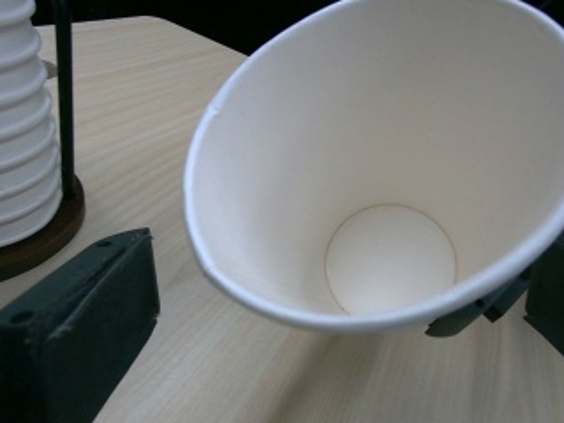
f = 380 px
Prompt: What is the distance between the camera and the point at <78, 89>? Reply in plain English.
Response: The point at <78, 89> lies at roughly 0.341 metres from the camera.

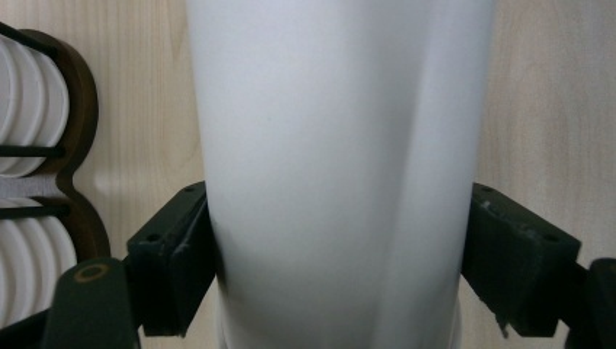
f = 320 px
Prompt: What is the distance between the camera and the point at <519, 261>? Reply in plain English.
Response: The point at <519, 261> lies at roughly 0.069 metres from the camera.

